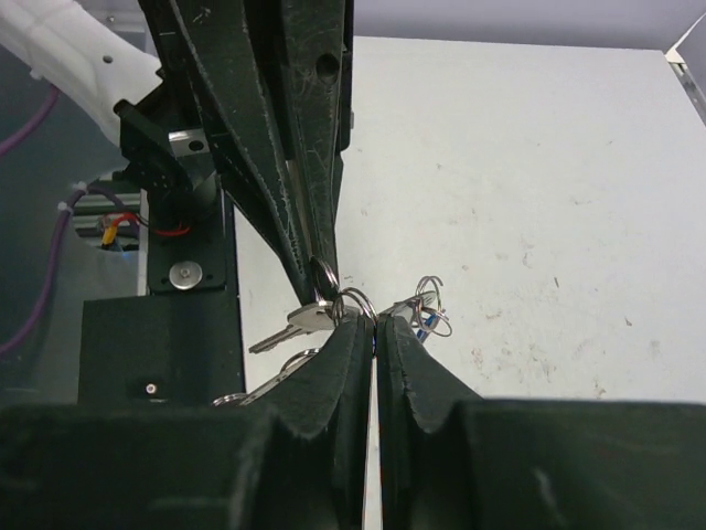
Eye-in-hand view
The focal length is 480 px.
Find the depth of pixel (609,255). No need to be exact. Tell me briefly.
Approximately 22 inches.

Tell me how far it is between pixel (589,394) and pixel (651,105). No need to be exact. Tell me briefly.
Just about 19 inches.

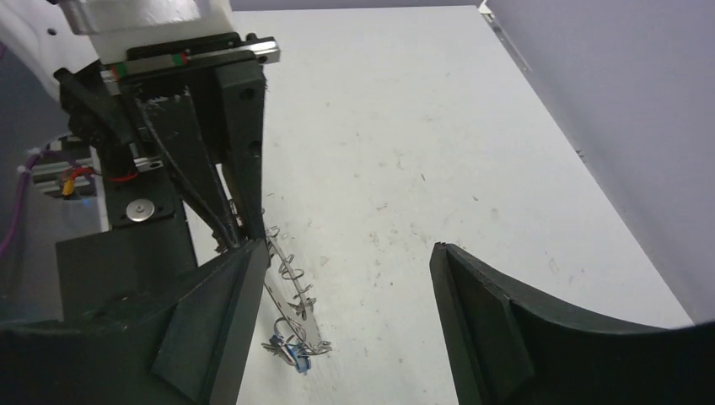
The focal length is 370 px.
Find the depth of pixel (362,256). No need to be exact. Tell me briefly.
Approximately 19 inches.

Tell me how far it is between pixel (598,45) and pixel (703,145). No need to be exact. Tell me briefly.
Just about 10 inches.

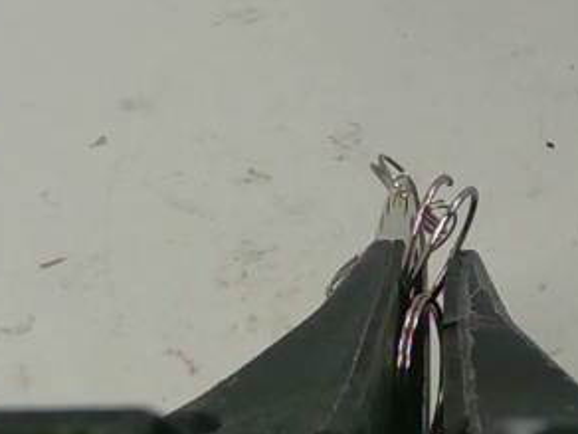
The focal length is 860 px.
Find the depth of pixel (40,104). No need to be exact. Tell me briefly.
Approximately 22 inches.

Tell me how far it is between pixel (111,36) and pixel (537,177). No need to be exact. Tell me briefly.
Just about 12 inches.

